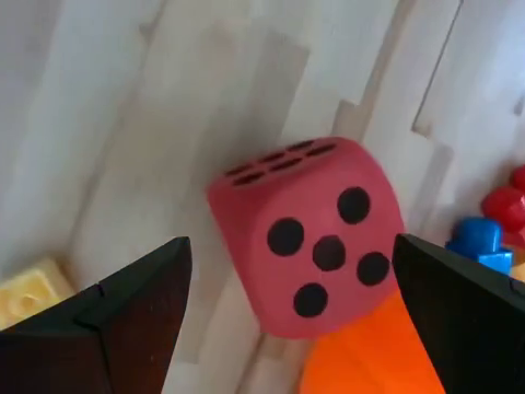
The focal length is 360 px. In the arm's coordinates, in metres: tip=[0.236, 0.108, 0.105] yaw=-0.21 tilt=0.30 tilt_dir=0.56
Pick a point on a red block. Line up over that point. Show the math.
Red block: pixel (306, 211)
Spot straight below the gripper: (272, 226)
Offset right in the picture ≈ 0.014 m
Offset up in the picture ≈ 0.005 m
Picture right, in the arm's axes = (cos(yaw), sin(yaw)) = (cos(-0.21), sin(-0.21)) = (0.978, -0.208)
Picture up, in the arm's axes = (-sin(yaw), cos(yaw)) = (0.208, 0.978)
Move = offset right × picture right + offset up × picture up = 0.014 × (0.978, -0.208) + 0.005 × (0.208, 0.978) = (0.015, 0.002) m
Goal = tip + move = (0.236, 0.108) + (0.015, 0.002) = (0.251, 0.110) m
Distance to move = √(0.015² + 0.002²) = 0.015 m
Lined up already (within 0.02 m)? 0.015 < 0.02, so yes
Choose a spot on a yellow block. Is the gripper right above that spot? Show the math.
Yellow block: pixel (36, 289)
Spot straight below the gripper: (272, 226)
Offset right in the picture ≈ -0.111 m
Offset up in the picture ≈ -0.041 m
Picture right, in the arm's axes = (cos(yaw), sin(yaw)) = (cos(-0.21), sin(-0.21)) = (0.978, -0.208)
Picture up, in the arm's axes = (-sin(yaw), cos(yaw)) = (0.208, 0.978)
Move = offset right × picture right + offset up × picture up = -0.111 × (0.978, -0.208) + (-0.041) × (0.208, 0.978) = (-0.117, -0.017) m
Goal = tip + move = (0.236, 0.108) + (-0.117, -0.017) = (0.119, 0.091) m
Distance to move = √((-0.117)² + (-0.017)²) = 0.118 m
Lined up (within 0.02 m)? 0.118 ≥ 0.02, so no
